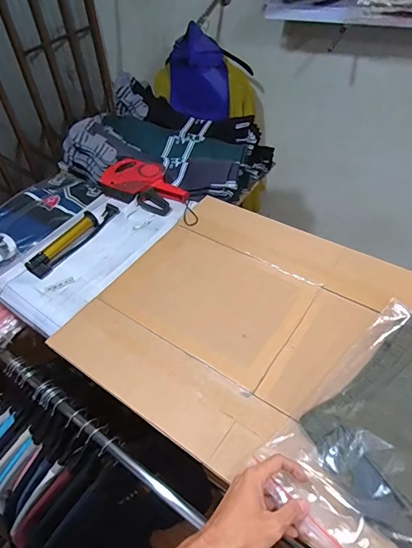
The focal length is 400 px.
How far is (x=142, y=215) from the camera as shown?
0.945 m

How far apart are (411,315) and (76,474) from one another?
0.699 meters

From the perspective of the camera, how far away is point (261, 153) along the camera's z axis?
1.208m

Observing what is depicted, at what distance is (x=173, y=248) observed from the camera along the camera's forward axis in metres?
0.858

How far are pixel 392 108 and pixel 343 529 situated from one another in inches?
62.62

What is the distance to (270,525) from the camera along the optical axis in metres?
0.448

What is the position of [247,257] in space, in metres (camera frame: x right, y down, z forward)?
(0.084, -0.034, 0.803)

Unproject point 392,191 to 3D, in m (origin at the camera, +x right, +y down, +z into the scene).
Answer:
(0.824, -0.366, 1.746)

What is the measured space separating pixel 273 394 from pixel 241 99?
1.297 meters

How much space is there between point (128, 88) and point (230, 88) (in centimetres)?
46.4

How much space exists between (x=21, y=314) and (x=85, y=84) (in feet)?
5.977

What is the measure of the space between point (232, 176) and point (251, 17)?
1010mm

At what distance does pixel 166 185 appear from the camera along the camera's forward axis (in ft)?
3.229

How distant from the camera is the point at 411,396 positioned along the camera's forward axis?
1.875 ft

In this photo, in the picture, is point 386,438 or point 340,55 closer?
point 386,438

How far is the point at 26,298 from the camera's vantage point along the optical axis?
0.796 metres

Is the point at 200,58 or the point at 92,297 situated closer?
the point at 92,297

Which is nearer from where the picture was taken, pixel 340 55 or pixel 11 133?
pixel 340 55

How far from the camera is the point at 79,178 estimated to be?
1164mm

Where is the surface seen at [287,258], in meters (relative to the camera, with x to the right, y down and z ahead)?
(0.168, -0.033, 0.813)

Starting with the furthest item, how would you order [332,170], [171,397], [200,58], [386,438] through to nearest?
1. [332,170]
2. [200,58]
3. [171,397]
4. [386,438]

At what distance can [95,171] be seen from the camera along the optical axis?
3.588 ft

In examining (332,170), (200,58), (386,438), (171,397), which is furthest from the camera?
(332,170)
